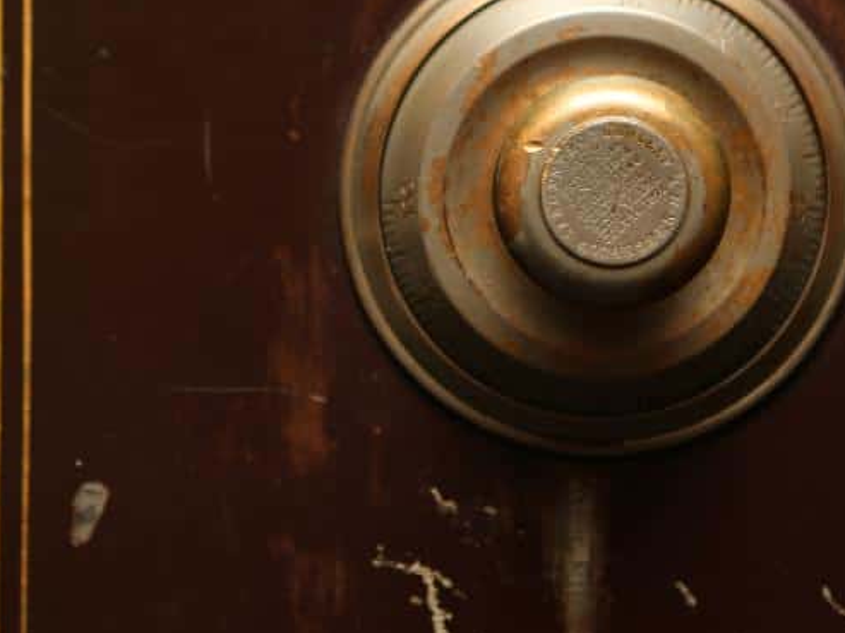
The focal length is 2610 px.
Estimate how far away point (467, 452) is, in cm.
46.2
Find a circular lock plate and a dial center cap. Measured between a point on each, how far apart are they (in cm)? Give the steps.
Circular lock plate: at (604, 194), depth ≈ 43.3 cm
Dial center cap: at (614, 191), depth ≈ 43.3 cm
Gap in the image plane ≈ 0.2 cm
Depth gap = 43.3 − 43.3 = 0.0 cm
Total distance = √(gap in the image plane² + depth gap²) = √(0.2² + 0.0²) = 0.2 cm
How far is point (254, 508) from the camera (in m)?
0.46
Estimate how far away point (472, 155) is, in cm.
45.1
